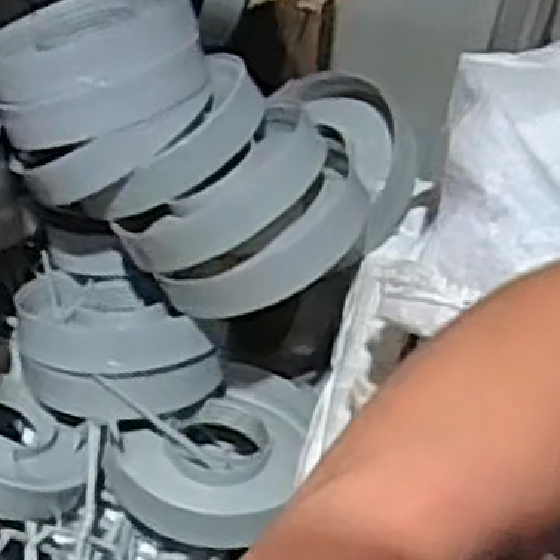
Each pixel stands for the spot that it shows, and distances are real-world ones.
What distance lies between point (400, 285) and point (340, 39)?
361 mm

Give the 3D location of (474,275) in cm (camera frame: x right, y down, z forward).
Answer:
(10.2, -0.3, 60.7)

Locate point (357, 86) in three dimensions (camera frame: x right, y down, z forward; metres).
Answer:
(0.058, -0.148, 0.863)

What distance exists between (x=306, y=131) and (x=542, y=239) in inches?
10.33

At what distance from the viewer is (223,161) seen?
808mm

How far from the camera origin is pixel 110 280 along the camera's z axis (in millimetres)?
853

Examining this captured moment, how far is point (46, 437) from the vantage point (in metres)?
0.813

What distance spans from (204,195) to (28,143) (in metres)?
0.130

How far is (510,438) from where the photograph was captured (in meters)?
0.348

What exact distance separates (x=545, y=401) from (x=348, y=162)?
46.8cm

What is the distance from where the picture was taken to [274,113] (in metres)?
0.834

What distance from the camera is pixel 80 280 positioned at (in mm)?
867

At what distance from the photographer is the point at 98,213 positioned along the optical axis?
805 millimetres

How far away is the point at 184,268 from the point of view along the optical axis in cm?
72.9

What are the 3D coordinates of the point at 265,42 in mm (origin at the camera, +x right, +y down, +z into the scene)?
(-13, -196, 921)

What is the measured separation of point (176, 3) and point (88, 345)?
263 mm

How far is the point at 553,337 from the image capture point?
372 mm
